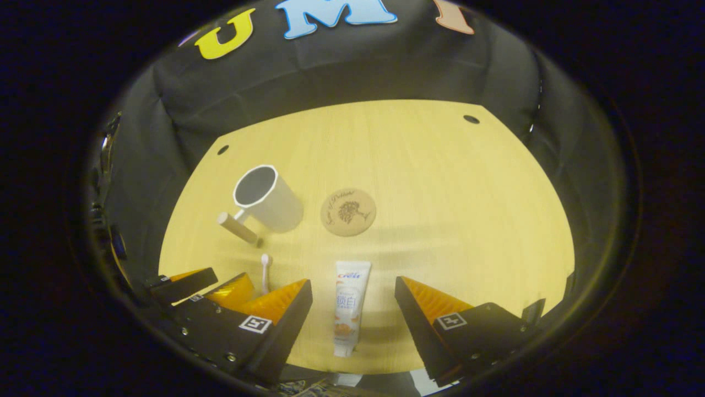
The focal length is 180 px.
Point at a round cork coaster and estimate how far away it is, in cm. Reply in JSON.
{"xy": [348, 210], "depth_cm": 31.0}
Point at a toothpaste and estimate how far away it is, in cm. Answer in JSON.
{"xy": [353, 271], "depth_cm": 24.2}
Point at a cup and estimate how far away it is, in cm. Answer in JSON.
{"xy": [267, 202], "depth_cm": 22.1}
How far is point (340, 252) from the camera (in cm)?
27.5
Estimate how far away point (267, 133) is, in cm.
56.4
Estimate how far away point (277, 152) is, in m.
0.471
